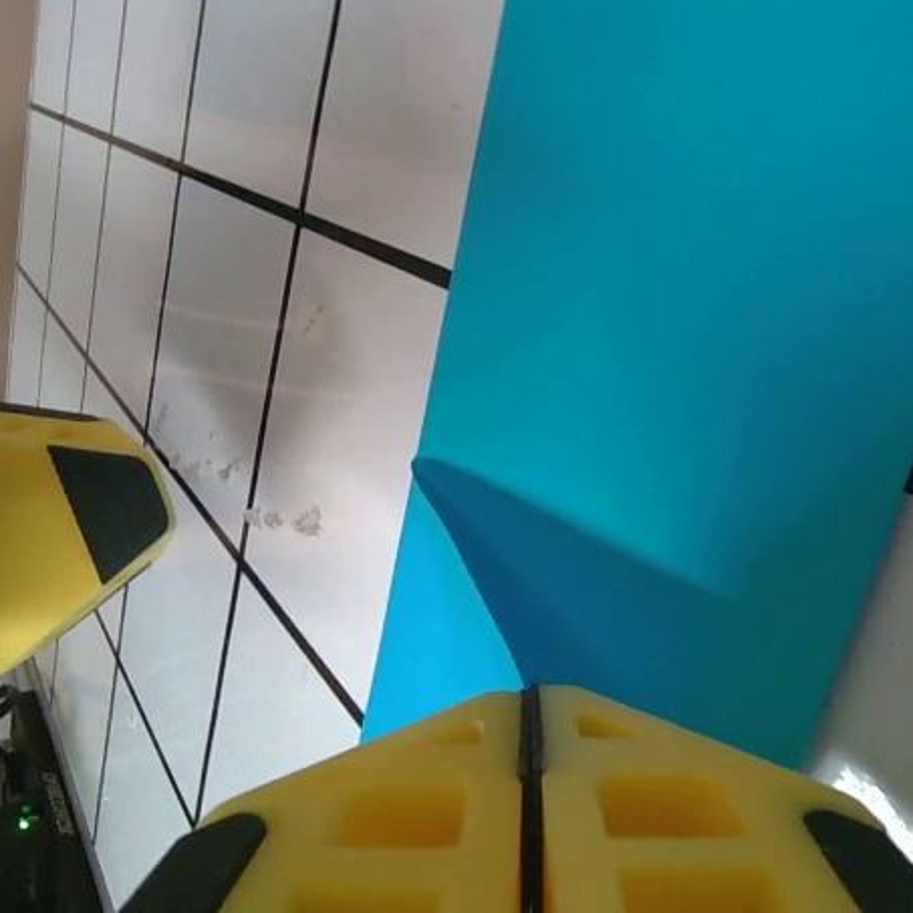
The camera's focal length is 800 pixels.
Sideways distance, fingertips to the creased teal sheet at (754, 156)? About 2.9 centimeters to the right, I think.
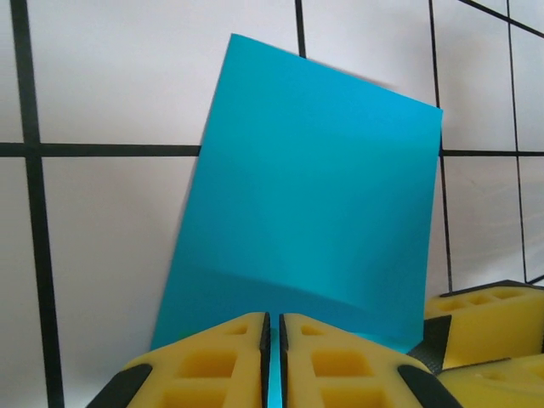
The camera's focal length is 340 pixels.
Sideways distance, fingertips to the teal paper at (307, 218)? About 1.2 centimeters to the right, I think.
